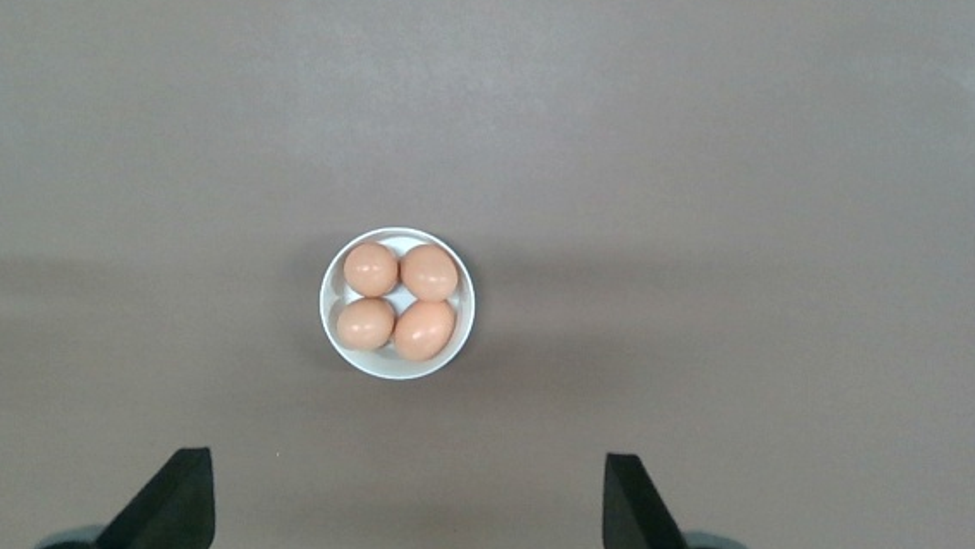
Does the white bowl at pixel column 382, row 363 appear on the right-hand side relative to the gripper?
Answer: No.
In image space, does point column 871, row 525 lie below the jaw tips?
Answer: Yes.
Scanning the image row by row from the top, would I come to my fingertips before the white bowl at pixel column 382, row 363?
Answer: No.
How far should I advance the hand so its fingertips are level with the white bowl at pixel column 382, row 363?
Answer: 14 in in the pointing direction.
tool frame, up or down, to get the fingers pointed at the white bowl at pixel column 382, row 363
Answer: Shift down.
